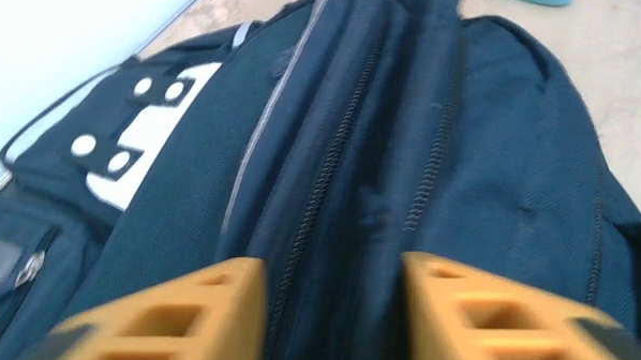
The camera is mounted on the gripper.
Seen from the camera, does the zipper at (x=24, y=279) appear farther or closer than the bag at (x=372, y=125)? Return JSON.
=> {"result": "farther"}
Which is it in the photo: is the bag at (x=372, y=125) to the left or to the right of the zipper at (x=24, y=279)? Return JSON.
=> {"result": "right"}
For moving the bag at (x=372, y=125) to the zipper at (x=24, y=279), state the direction in the image: up or down. Return JSON.
=> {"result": "down"}
